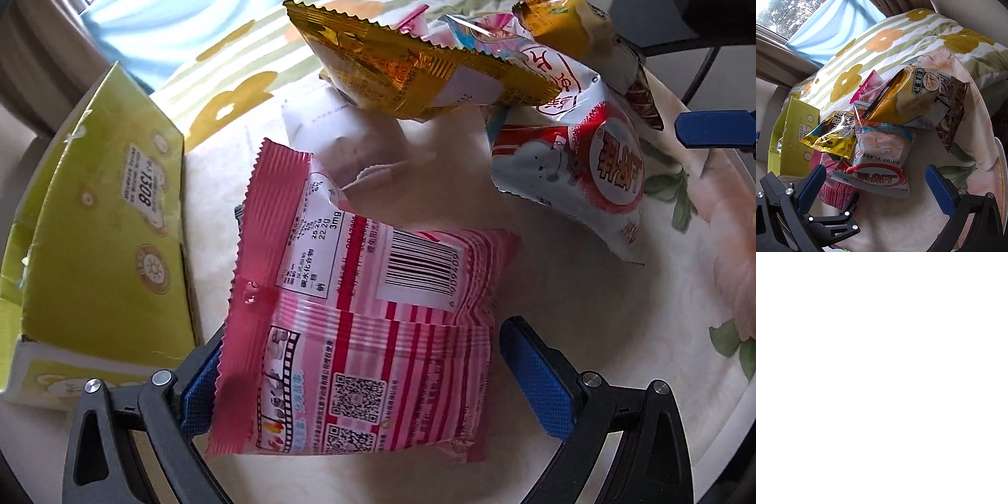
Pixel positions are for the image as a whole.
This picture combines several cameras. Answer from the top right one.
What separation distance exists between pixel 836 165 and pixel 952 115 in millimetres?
177

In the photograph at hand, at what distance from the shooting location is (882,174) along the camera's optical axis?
0.432 feet

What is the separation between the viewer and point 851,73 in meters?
0.69

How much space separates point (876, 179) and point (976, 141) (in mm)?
148

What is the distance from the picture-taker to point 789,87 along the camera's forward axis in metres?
1.24

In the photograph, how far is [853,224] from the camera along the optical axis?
11.5 cm

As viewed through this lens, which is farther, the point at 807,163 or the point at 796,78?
the point at 796,78

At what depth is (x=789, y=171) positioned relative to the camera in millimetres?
208

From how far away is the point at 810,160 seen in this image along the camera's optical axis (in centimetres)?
27.3

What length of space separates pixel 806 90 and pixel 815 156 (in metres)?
1.23

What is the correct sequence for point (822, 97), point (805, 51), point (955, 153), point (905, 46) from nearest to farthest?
point (955, 153)
point (905, 46)
point (822, 97)
point (805, 51)

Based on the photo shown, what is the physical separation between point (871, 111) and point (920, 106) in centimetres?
6.2

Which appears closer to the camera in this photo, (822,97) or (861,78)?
(861,78)

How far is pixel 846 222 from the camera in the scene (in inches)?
4.62

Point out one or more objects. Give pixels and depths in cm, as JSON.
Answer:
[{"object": "gold packet", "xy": [834, 139], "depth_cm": 15.9}, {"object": "yellow chips bag", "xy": [923, 101], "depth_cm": 12.4}, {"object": "flowered quilt", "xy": [874, 48], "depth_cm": 65.5}, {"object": "pink striped pack", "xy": [835, 190], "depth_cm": 16.9}]

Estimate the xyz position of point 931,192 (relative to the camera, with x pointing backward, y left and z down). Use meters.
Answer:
(-0.140, -0.072, 0.094)

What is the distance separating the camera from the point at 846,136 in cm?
16.2

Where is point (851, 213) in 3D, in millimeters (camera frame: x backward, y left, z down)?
(-134, 43, 126)
